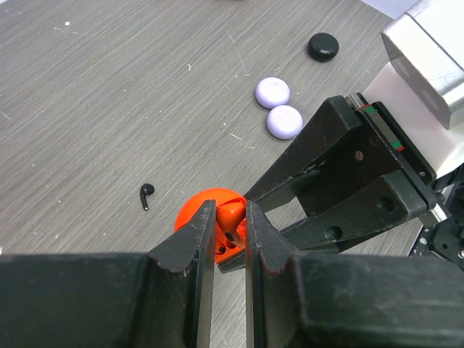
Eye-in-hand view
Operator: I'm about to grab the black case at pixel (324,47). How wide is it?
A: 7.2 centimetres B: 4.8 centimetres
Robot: B
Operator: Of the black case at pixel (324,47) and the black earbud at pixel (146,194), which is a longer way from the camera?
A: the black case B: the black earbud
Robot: A
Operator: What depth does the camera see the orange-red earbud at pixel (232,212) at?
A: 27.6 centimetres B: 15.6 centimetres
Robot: B
